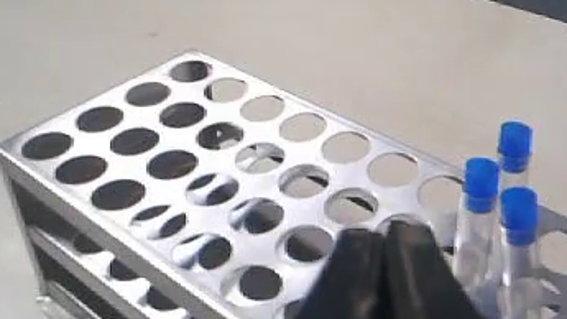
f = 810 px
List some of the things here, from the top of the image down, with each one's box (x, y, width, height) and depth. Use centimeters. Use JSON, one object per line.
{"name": "blue capped test tube", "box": [498, 120, 36, 69], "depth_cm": 28.2}
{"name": "blue capped test tube", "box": [452, 158, 48, 145], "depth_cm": 27.2}

